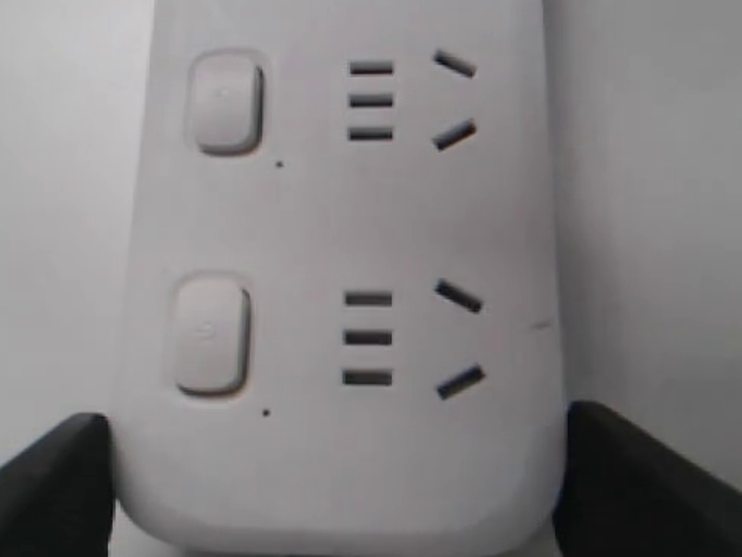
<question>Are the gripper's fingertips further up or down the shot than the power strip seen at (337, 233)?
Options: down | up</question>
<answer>down</answer>
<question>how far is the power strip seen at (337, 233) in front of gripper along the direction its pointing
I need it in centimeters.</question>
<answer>1.5 cm</answer>
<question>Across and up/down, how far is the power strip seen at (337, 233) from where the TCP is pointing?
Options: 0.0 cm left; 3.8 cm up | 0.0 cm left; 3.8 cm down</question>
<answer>0.0 cm left; 3.8 cm up</answer>
